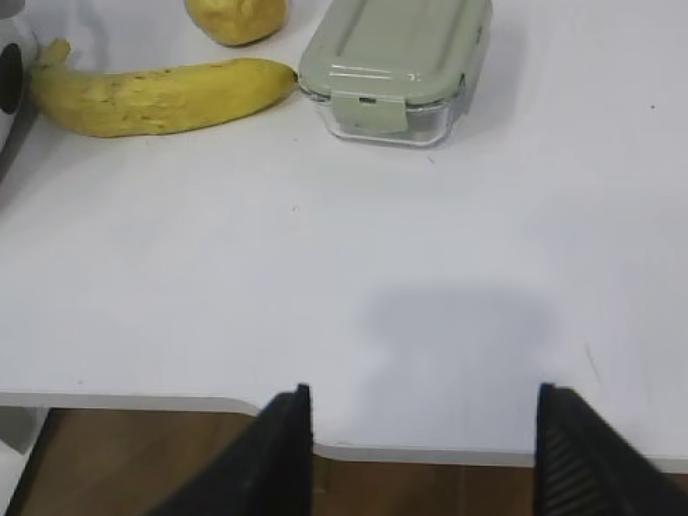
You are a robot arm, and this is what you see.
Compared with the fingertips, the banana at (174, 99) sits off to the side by 0.154 metres to the left.
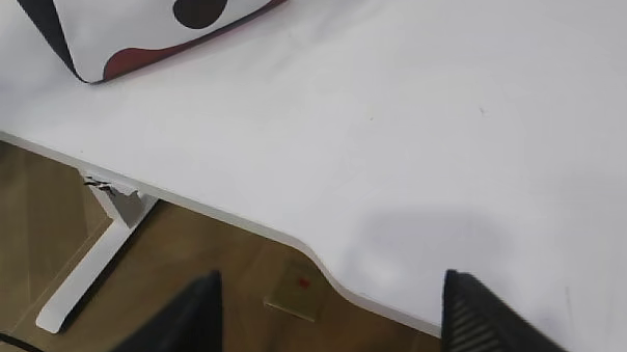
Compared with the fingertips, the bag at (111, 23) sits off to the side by 0.176 metres to the left.
